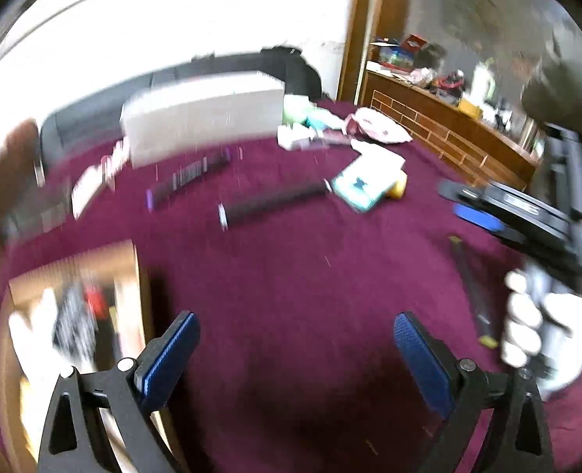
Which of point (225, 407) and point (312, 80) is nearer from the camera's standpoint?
point (225, 407)

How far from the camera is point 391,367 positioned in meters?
0.164

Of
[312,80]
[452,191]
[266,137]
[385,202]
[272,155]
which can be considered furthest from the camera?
[312,80]

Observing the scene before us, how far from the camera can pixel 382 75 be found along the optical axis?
100.0 centimetres

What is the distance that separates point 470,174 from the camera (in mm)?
758

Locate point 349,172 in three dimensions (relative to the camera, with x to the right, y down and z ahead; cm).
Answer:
(7.7, -8.5, 30.3)

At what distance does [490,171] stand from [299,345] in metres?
0.976

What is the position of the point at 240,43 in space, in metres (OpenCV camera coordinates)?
(-0.332, -1.245, 1.149)

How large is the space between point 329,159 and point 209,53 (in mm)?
1368

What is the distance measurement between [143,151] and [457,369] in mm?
471

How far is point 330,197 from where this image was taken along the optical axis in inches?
12.21

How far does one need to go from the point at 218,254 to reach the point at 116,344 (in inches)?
5.17

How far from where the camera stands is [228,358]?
6.42 inches

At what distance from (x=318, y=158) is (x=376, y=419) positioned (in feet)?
1.192

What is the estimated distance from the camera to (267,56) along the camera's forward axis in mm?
1153

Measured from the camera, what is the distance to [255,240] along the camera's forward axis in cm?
24.7

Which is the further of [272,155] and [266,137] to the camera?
[266,137]

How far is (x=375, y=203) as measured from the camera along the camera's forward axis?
1.020 feet

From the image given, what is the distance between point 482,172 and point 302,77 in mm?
1150

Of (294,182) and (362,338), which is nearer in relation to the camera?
(362,338)

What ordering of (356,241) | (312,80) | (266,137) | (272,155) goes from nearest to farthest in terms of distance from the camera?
(356,241), (272,155), (266,137), (312,80)

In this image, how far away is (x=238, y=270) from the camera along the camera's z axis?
0.221m

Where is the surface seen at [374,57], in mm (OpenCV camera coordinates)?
(446, -988, 986)
